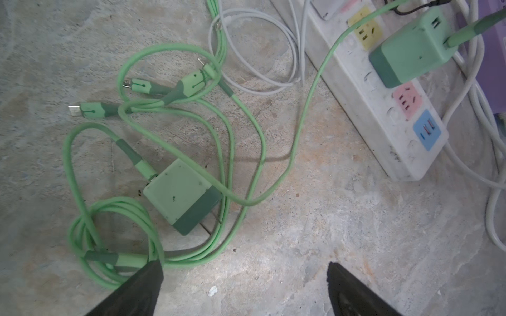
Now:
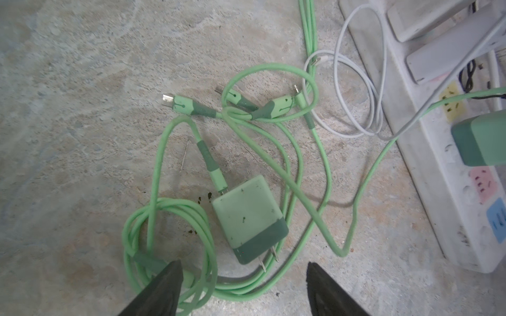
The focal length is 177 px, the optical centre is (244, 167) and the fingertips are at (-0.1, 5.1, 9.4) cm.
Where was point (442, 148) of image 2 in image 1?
[362, 78]
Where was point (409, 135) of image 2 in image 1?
[332, 74]
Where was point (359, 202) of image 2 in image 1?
[297, 151]
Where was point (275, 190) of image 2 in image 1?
[211, 163]
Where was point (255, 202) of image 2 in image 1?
[181, 181]
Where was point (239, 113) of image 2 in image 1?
[149, 102]
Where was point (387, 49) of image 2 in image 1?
out of view
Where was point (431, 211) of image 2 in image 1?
[367, 139]
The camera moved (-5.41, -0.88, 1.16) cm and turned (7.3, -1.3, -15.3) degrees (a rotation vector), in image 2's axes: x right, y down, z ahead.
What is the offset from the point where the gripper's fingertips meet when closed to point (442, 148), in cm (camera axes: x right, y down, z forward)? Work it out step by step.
In image 1: (362, 78)
Lens distortion: small
Without the rotation = (362, 78) rotated by (-7.3, 1.3, 15.3) degrees = (379, 136)
Shift in x = 379 - 442 = -63 px
Pixels from centre = 379 - 244 = 135 px
Depth = (focal length × move right - pixels from centre × move ahead) / shift = (177 × (-5.41) - 135 × 1.16) / (-63) = (-957.57 - 156.6) / (-63) = -1114.17 / (-63) = 17.7 cm
Right of the camera = (x - centre x) × depth / focal length = (442 - 244) × 17.7 / 177 = 19.8 cm
Down from the camera = (y - centre y) × depth / focal length = (148 - 167) × 17.7 / 177 = -1.9 cm
From the fingertips = (right, down, depth) - fingertips = (19.8, -1.9, 17.7) - (-0.1, 5.1, 9.4) = (19.9, -7.0, 8.3) cm
Between the fingers? no
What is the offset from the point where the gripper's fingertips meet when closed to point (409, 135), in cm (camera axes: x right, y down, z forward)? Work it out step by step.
In image 1: (332, 74)
Lens distortion: small
Without the rotation = (332, 74) rotated by (-7.3, 1.3, 15.3) degrees = (351, 125)
Shift in x = 351 - 409 = -58 px
Pixels from centre = 351 - 244 = 107 px
Depth = (focal length × move right - pixels from centre × move ahead) / shift = (177 × (-5.41) - 107 × 1.16) / (-58) = (-957.57 - 124.12) / (-58) = -1081.69 / (-58) = 18.6 cm
Right of the camera ≈ 17.4 cm
Down from the camera ≈ -3.2 cm
From the fingertips = (right, down, depth) - fingertips = (17.4, -3.2, 18.6) - (-0.1, 5.1, 9.4) = (17.5, -8.3, 9.2) cm
Between the fingers? no
